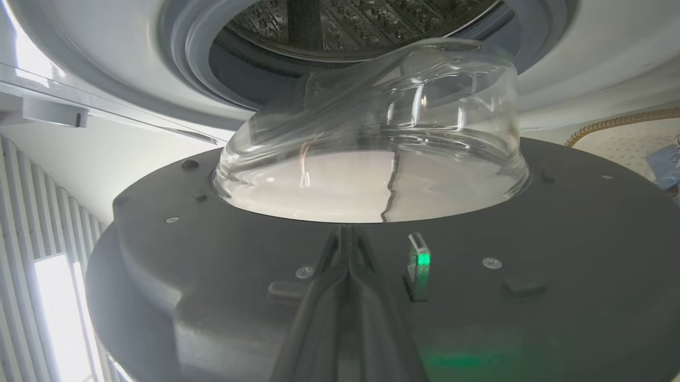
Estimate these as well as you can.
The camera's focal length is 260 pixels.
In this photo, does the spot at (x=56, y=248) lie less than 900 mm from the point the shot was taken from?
no
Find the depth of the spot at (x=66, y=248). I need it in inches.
Maybe 85.3 in.
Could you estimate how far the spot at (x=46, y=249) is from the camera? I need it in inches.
Roughly 78.1 in.
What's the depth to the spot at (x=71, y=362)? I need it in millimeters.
Maybe 1973 mm.
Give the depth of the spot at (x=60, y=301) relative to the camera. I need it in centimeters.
Its depth is about 202.5 cm.
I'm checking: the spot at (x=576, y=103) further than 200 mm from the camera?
yes
